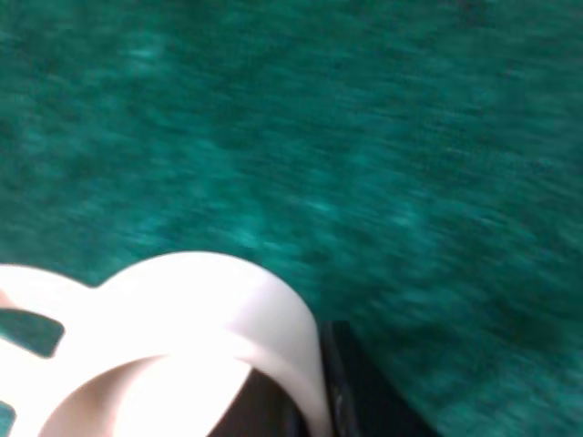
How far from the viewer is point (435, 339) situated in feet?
0.60

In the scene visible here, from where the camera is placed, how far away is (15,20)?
0.15 metres

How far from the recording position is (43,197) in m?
0.17

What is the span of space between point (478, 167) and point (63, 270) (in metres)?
0.13

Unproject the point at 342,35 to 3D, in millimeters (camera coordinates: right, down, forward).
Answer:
(14, -51, 156)

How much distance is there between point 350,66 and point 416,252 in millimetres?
60

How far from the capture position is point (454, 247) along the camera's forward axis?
174mm

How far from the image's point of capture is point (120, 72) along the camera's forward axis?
157 mm

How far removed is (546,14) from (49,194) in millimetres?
151

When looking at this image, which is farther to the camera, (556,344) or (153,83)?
(556,344)

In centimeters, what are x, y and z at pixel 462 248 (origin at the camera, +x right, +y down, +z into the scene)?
(5.3, 0.9, 17.4)

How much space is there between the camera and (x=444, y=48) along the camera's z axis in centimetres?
15.7

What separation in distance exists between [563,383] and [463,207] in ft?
0.24

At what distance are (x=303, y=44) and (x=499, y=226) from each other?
0.08 metres

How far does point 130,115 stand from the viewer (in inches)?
6.31

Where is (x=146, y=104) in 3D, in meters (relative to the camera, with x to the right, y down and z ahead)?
(-0.042, -0.033, 0.160)

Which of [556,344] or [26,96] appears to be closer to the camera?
[26,96]

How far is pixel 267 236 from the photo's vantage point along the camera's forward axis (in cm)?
17.1

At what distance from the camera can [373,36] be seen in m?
0.16

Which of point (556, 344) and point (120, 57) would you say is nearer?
point (120, 57)

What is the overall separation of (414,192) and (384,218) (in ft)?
0.04
